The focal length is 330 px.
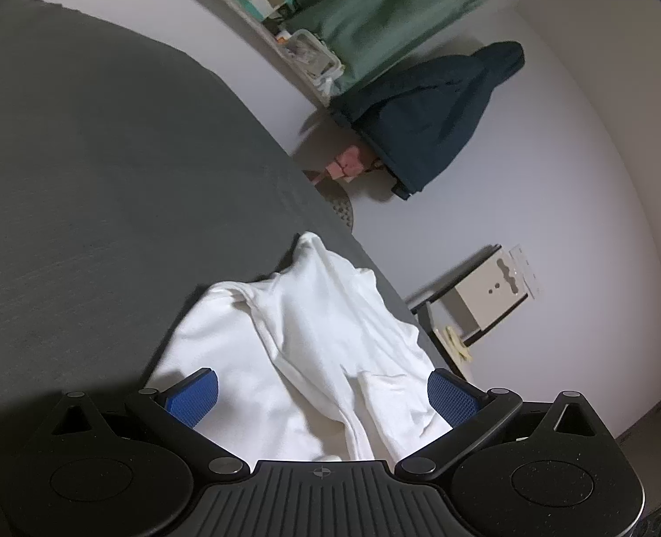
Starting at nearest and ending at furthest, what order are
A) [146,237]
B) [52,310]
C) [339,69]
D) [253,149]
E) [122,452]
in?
[122,452]
[52,310]
[146,237]
[253,149]
[339,69]

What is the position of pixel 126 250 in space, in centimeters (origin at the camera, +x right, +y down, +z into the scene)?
(-10.9, -1.2, 15.2)

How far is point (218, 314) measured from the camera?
184mm

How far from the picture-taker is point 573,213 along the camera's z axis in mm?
1506

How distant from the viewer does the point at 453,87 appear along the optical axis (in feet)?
3.79

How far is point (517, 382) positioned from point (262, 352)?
2113mm

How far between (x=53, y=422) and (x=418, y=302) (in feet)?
6.07

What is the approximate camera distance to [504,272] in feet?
5.43

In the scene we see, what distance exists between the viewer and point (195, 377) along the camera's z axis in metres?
0.11

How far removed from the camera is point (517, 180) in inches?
60.78

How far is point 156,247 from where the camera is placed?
0.571 feet

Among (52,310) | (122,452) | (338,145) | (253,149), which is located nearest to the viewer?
(122,452)

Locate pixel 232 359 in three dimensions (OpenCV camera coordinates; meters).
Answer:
(-0.055, 0.051, 0.173)

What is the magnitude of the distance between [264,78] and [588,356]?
7.759 feet

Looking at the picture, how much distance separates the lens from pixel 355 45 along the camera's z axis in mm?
1101

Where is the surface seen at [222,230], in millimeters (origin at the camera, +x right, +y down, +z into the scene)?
(-85, -31, 251)

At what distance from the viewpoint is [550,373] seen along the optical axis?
67.71 inches

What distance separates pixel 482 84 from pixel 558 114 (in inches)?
24.68

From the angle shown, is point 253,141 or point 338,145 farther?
point 338,145

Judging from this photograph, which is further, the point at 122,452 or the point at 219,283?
the point at 219,283

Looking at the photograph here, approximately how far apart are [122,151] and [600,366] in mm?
2594

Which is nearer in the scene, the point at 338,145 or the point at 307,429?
the point at 307,429

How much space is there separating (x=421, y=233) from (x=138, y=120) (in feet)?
5.37
